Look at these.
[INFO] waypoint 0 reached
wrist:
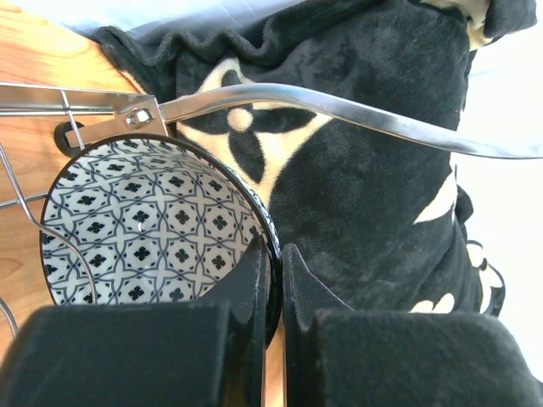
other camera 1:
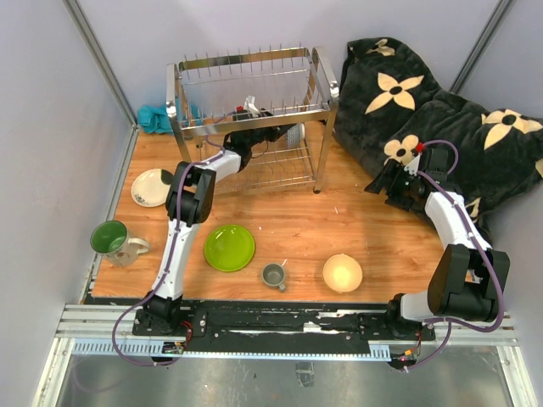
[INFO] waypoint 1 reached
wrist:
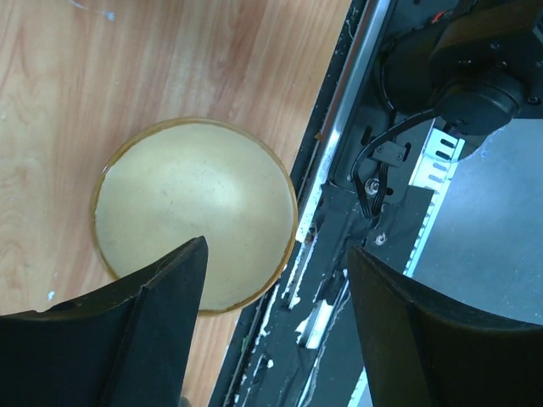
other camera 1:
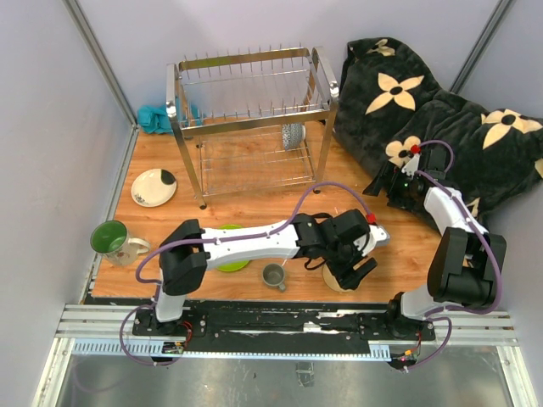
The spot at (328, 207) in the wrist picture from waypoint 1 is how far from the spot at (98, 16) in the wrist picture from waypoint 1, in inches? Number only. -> 8.1
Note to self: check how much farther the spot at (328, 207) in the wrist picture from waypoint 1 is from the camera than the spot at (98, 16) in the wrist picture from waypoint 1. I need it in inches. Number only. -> 3.0
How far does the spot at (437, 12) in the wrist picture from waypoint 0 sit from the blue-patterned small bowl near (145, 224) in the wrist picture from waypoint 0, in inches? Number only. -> 11.9
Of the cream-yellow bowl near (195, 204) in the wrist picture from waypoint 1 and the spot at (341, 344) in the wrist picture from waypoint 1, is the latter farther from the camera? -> yes
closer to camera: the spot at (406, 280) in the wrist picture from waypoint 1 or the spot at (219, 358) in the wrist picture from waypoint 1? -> spot at (406, 280) in the wrist picture from waypoint 1
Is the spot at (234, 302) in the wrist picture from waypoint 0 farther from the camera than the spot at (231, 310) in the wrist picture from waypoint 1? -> no
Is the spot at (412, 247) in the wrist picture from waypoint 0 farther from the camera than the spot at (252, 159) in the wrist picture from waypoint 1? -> yes
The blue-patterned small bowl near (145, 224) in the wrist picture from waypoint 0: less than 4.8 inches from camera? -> no
